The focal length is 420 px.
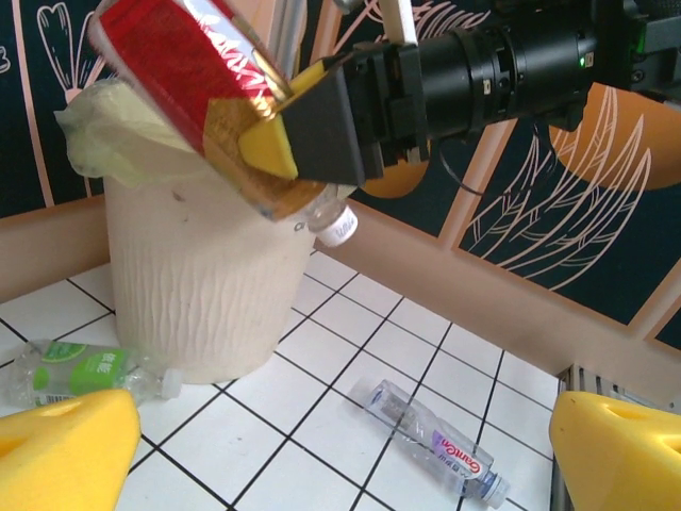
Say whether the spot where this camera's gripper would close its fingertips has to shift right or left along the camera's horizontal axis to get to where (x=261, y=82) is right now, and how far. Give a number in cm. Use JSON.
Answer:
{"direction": "left", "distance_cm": 4.2}

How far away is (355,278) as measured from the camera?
2.681ft

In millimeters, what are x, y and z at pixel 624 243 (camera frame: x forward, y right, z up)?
(666, 456, 23)

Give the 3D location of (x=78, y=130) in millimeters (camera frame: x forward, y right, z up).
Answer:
(361, -225, 110)

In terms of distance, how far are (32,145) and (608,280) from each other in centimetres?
85.6

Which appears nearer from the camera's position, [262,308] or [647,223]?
[262,308]

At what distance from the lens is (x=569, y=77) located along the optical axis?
23.1 centimetres

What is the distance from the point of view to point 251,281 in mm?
437

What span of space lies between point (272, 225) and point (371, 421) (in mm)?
295

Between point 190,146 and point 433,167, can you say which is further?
point 433,167

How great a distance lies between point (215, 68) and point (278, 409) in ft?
1.363

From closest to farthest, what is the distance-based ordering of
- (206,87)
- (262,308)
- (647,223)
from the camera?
1. (206,87)
2. (262,308)
3. (647,223)

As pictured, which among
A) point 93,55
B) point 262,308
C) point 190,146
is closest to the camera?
point 190,146

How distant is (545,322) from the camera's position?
0.765 metres

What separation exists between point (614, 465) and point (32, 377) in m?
0.497

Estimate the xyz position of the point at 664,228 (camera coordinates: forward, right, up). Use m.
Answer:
(0.634, 0.497, 0.045)

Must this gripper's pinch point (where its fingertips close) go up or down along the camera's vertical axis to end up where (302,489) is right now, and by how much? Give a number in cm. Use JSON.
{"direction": "down", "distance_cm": 20.8}

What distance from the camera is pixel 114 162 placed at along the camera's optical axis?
359 mm

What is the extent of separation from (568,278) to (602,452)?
0.734 m

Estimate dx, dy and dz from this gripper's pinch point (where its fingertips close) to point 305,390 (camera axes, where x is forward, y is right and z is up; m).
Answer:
(0.457, -0.044, -0.139)

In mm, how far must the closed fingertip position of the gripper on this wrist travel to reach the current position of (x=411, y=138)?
168

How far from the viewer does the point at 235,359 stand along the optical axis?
50.7cm

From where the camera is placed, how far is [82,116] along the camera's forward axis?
0.362m

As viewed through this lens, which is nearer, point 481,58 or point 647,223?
point 481,58

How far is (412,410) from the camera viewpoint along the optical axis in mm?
554

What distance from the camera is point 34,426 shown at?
0.238 feet

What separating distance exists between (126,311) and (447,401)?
1.454 feet
